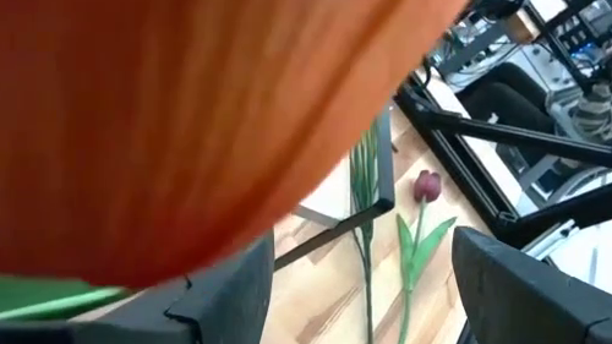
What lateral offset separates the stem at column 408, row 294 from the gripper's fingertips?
Around 7.3 cm to the right.

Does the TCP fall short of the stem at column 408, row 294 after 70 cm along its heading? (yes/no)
No.

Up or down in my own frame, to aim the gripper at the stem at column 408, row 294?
The gripper should go down.

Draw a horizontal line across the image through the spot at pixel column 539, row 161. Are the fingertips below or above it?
The fingertips appear below the spot at pixel column 539, row 161 in the image.

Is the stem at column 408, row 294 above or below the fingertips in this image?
The stem at column 408, row 294 appears below the fingertips in the image.

